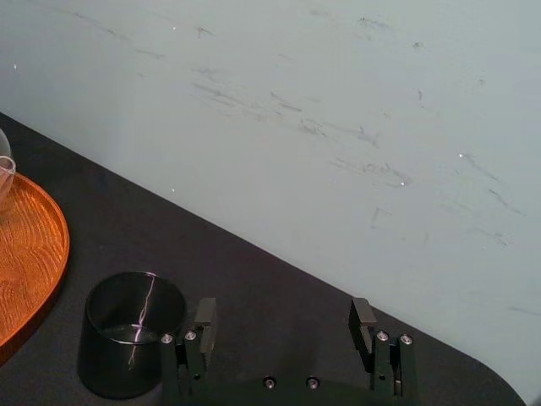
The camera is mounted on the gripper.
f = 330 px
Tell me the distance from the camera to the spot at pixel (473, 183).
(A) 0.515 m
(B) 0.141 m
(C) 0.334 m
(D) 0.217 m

(C)

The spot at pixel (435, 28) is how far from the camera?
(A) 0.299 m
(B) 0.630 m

(A)

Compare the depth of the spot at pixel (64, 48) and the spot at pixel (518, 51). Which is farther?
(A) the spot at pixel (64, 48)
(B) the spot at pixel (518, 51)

(A)

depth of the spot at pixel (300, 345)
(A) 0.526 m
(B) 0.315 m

(B)

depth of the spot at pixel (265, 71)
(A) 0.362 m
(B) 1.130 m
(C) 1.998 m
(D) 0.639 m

(A)

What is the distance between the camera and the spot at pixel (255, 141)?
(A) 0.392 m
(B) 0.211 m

(A)

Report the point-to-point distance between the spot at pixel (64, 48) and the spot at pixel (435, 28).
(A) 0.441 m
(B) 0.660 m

(A)

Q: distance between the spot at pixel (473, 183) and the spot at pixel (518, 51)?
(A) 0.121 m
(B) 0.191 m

(A)

